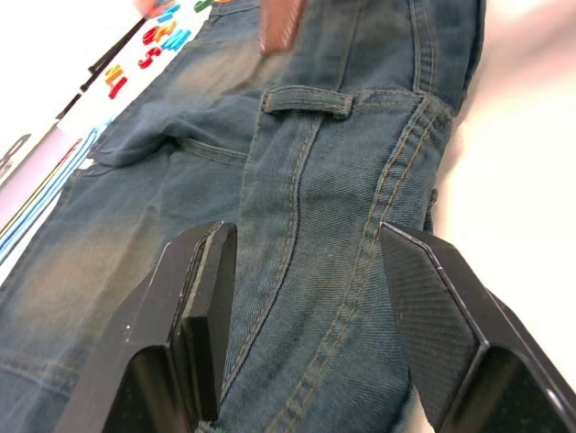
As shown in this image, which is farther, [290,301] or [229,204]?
[229,204]

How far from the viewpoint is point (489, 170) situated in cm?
17.3

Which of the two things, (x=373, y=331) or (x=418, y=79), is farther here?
(x=418, y=79)

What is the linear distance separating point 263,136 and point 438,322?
0.639 feet

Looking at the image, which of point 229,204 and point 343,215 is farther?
point 229,204

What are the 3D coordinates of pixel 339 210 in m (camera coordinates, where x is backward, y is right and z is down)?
(-0.180, 0.025, -0.003)

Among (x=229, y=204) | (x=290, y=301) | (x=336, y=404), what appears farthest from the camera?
(x=229, y=204)

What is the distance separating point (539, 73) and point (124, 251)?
0.291 metres

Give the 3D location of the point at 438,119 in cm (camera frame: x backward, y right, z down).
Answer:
(-18.3, 7.7, -5.0)

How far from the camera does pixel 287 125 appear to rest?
0.233 meters

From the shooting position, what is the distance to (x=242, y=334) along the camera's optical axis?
0.561 feet

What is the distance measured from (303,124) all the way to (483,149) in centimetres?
10.3

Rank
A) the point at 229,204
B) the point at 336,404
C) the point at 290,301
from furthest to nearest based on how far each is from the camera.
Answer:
the point at 229,204
the point at 290,301
the point at 336,404

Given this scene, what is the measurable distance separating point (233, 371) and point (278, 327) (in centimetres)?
2.8

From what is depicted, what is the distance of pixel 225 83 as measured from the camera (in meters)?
0.366

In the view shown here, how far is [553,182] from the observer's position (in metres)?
0.155

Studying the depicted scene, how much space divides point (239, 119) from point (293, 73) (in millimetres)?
67

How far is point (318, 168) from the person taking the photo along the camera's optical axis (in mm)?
202

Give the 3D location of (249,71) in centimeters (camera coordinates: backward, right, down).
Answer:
(-35.5, -3.9, -14.5)

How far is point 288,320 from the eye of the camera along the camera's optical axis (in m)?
0.165

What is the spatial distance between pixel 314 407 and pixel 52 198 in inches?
15.68

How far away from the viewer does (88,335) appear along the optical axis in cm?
23.2

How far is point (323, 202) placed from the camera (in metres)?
0.187
